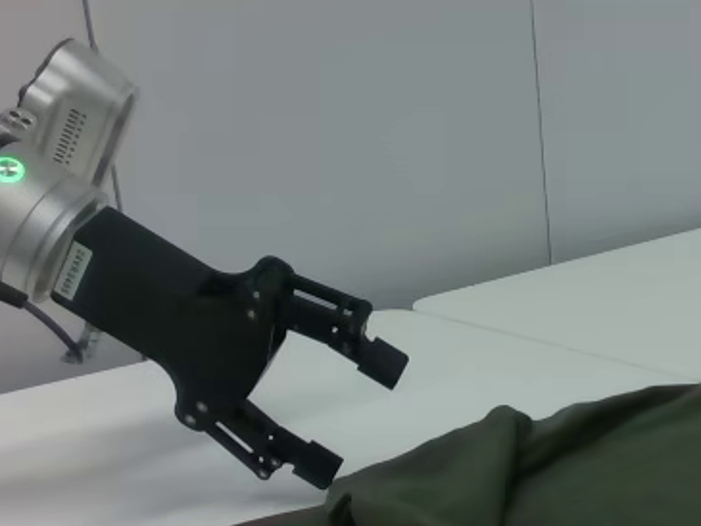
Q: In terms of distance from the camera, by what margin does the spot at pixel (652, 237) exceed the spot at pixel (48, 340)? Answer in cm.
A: about 24.4 cm
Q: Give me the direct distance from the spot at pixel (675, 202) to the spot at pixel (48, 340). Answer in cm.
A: about 60.8 cm
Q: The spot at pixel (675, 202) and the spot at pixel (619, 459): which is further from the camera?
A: the spot at pixel (675, 202)
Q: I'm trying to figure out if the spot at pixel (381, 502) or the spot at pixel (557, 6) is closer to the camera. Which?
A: the spot at pixel (381, 502)
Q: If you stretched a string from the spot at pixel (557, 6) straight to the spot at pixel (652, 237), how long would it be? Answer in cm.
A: about 24.8 cm
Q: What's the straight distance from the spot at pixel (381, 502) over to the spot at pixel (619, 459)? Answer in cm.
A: about 11.6 cm
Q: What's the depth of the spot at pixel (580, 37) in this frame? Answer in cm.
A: about 105.7 cm
